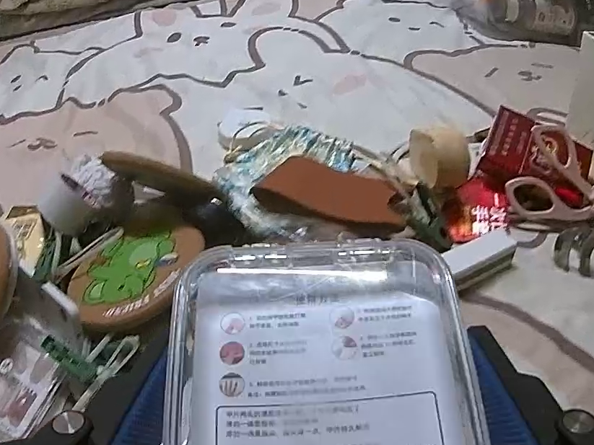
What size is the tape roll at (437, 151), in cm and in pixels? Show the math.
Actual size: about 4.5 cm
Edge pixels: (439, 126), (439, 190)
Size in pixels = 190 - 126 = 64 px
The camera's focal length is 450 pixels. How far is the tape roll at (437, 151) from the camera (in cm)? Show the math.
Depth = focal length * actual size / size in pixels = 450 * 4.5 / 64 = 31.6 cm
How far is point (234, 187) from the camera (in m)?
0.314
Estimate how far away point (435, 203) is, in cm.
29.0
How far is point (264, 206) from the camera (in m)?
0.305
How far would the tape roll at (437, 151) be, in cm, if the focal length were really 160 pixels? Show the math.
Depth = focal length * actual size / size in pixels = 160 * 4.5 / 64 = 11.2 cm
